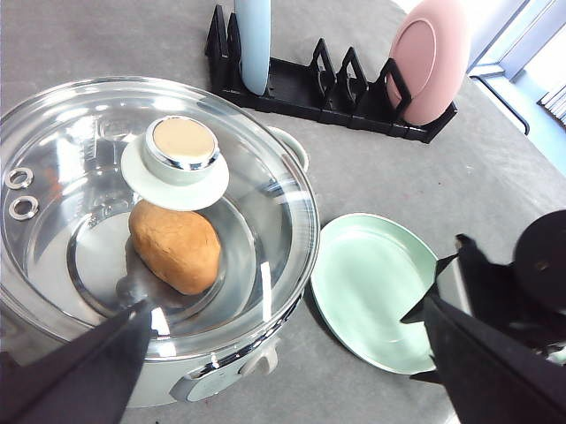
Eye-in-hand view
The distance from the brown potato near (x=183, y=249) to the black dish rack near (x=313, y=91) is eighteen inches.
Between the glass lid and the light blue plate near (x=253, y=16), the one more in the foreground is the glass lid.
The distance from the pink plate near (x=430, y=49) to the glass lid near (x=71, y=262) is twenty-two inches.
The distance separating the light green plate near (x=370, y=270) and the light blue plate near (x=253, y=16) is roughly thirteen inches.
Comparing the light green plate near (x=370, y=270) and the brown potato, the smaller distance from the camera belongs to the brown potato.
